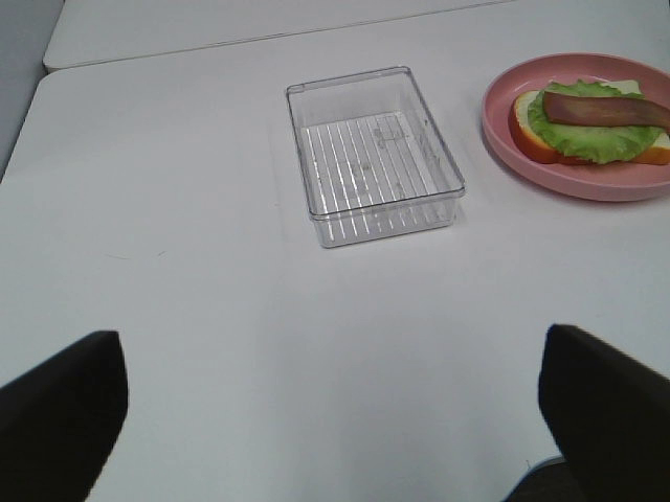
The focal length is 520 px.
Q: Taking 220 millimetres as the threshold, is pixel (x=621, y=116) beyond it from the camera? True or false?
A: true
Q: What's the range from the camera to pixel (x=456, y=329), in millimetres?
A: I'd say 399 millimetres.
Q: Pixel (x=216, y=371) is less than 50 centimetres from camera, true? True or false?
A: true
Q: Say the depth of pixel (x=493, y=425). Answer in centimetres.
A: The camera is 35.1 centimetres from pixel (x=493, y=425).
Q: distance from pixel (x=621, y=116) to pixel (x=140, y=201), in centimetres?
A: It comes to 46.9 centimetres.
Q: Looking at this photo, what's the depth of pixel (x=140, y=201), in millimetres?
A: The camera is 515 millimetres from pixel (x=140, y=201).
